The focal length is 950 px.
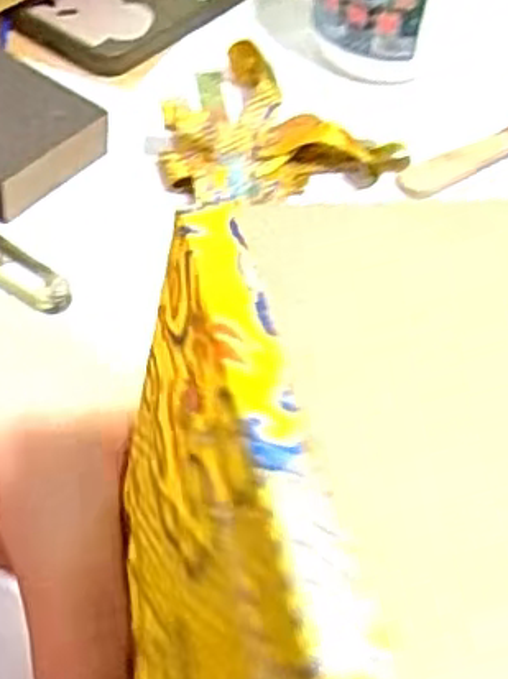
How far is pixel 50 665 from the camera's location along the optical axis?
195mm

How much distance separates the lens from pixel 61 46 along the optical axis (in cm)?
49.2

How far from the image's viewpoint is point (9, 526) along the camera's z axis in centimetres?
19.7

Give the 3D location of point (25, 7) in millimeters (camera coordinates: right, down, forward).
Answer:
(-122, -177, 493)

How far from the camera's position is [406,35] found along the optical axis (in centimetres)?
47.4

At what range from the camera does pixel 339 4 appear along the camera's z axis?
47.3 centimetres

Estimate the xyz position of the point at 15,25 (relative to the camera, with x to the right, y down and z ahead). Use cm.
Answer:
(-12.9, -16.9, 49.8)

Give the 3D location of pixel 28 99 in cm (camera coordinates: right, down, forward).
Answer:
(-10.2, -10.9, 42.2)

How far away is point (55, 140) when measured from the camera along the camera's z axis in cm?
41.2

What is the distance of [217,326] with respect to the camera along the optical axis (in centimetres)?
13.2

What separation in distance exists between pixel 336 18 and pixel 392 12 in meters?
0.032

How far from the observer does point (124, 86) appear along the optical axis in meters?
0.487

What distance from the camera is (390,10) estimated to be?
46.6 centimetres
